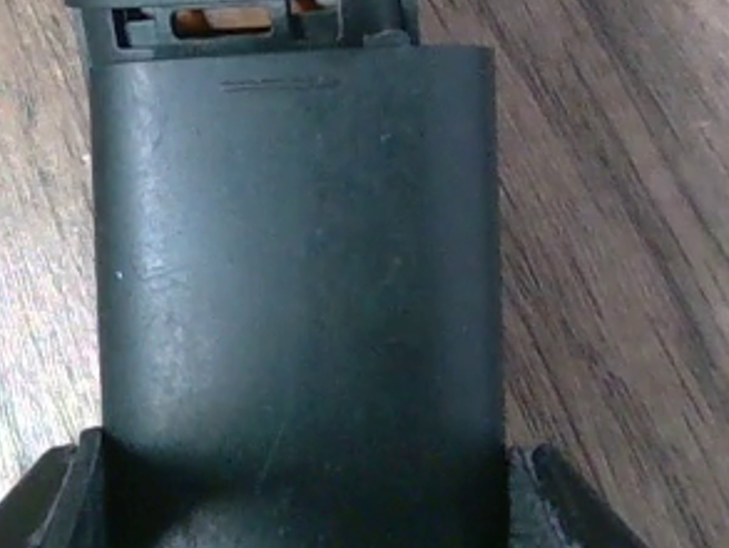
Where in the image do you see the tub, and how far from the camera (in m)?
not in frame
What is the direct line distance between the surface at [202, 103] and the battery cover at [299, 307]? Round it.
approximately 0.02m
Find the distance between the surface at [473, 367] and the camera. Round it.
approximately 0.09m
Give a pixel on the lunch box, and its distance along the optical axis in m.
not visible
